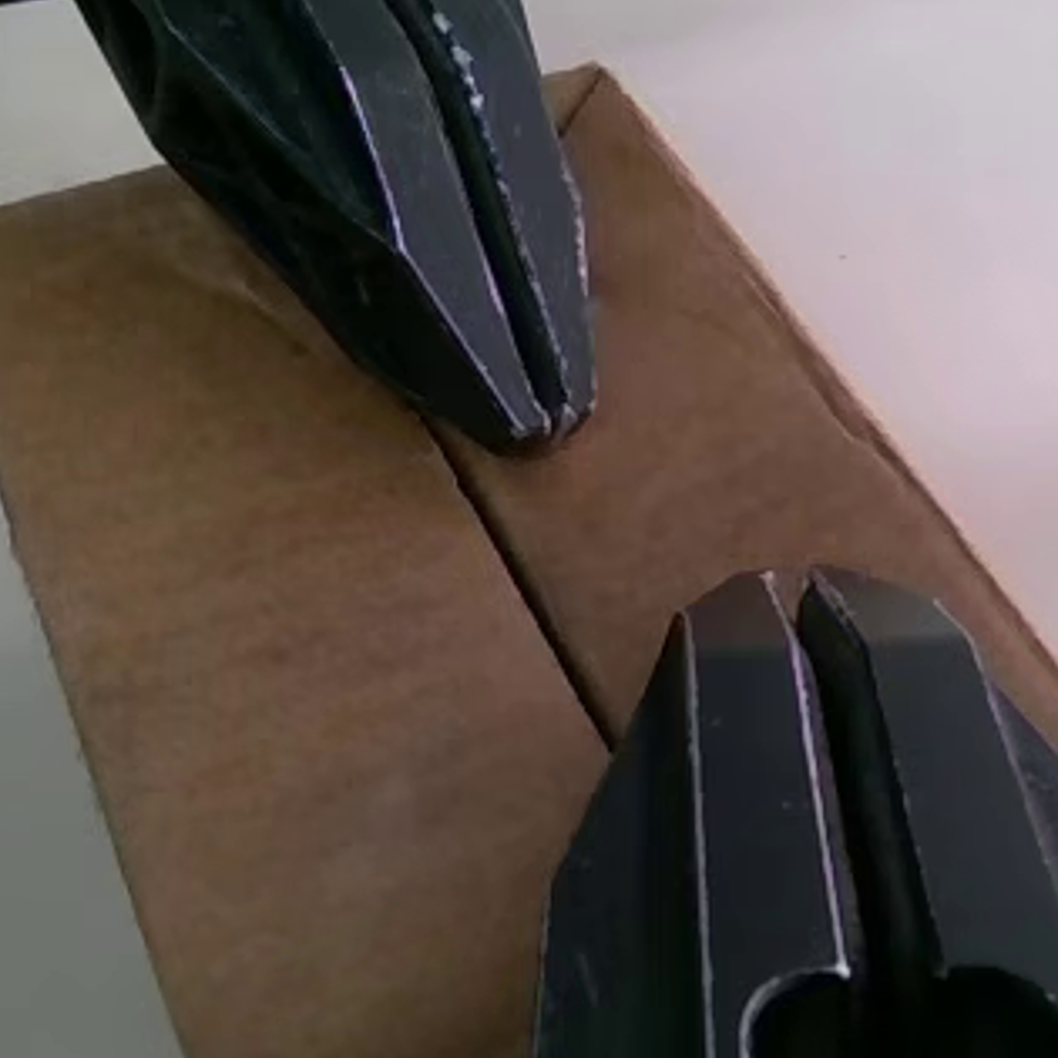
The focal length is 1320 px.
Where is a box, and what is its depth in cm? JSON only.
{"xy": [350, 643], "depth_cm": 10.4}
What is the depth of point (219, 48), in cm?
10.1
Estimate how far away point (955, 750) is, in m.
0.07
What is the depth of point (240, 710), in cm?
10.0
